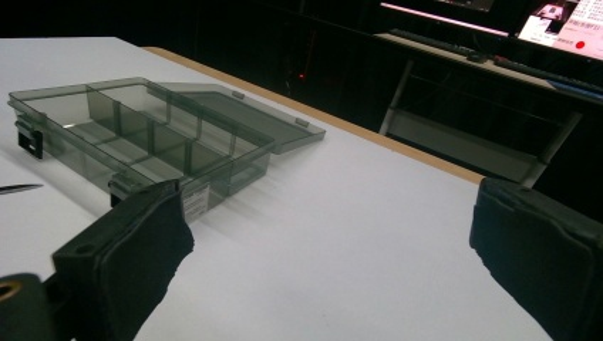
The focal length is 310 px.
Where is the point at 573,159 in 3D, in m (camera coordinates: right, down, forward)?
(1.299, -0.050, 1.461)

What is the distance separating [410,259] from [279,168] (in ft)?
0.528

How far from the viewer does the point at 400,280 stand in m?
0.240

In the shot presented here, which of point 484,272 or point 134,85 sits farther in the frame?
point 134,85

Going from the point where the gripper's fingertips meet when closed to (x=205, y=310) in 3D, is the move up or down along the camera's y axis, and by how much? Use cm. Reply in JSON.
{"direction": "down", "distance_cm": 7.7}

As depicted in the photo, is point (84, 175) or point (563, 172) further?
point (563, 172)

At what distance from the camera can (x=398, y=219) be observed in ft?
1.018

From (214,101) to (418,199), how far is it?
12.27 inches

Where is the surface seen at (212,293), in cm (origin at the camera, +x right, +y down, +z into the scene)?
(-5.5, 7.7, 19.3)

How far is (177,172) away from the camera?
28.9 centimetres

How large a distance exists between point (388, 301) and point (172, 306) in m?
0.144

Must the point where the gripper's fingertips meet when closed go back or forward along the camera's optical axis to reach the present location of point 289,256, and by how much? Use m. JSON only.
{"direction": "forward", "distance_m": 0.122}

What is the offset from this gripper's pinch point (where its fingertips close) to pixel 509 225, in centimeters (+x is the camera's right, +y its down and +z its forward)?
(4.1, 0.7, -3.9)

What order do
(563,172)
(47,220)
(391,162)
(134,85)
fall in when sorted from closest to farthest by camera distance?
(47,220) < (134,85) < (391,162) < (563,172)

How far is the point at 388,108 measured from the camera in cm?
171.7

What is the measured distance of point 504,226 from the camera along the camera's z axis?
0.075 meters

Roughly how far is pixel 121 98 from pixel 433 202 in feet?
1.238

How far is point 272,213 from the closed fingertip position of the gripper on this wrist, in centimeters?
16.7

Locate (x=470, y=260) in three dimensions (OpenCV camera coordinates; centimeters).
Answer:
(15.4, 8.2, 27.9)

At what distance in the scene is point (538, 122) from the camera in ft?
4.822

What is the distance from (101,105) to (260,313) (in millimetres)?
269

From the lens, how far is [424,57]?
1.116 metres

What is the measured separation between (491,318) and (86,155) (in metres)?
0.333

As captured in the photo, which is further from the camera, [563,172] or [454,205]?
[563,172]

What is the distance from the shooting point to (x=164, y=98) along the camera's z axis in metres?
0.364

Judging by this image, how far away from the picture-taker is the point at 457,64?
1.079 m

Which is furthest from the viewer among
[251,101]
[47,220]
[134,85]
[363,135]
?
[363,135]
